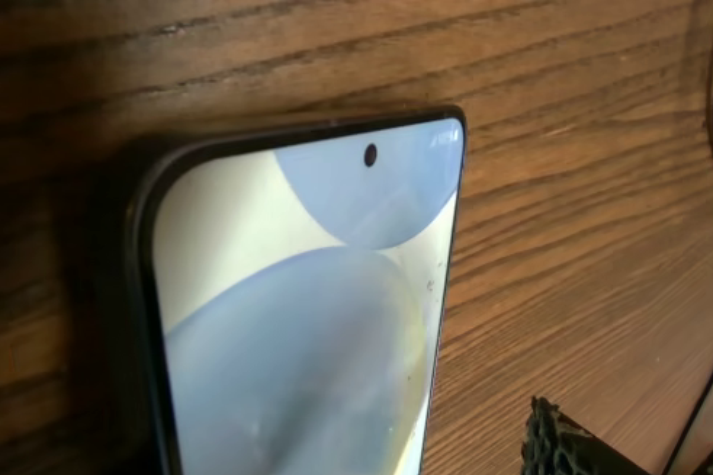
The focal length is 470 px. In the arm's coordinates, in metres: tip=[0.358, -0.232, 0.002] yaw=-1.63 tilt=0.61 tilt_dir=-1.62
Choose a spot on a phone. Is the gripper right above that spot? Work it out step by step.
Phone: pixel (288, 220)
Going straight down, the gripper lands at: (358, 408)
Offset right in the picture ≈ -0.013 m
Offset up in the picture ≈ 0.045 m
Picture right, in the arm's axes = (cos(yaw), sin(yaw)) = (cos(-1.63), sin(-1.63)) = (-0.059, -0.998)
Picture up, in the arm's axes = (-sin(yaw), cos(yaw)) = (0.998, -0.059)
Move = offset right · picture right + offset up · picture up = -0.013 · (-0.059, -0.998) + 0.045 · (0.998, -0.059) = (0.046, 0.010) m
Target = tip + move = (0.358, -0.232) + (0.046, 0.010) = (0.404, -0.222) m
Distance to move = √(0.046² + 0.010²) = 0.047 m
Lined up (within 0.02 m)? 0.047 ≥ 0.02, so no
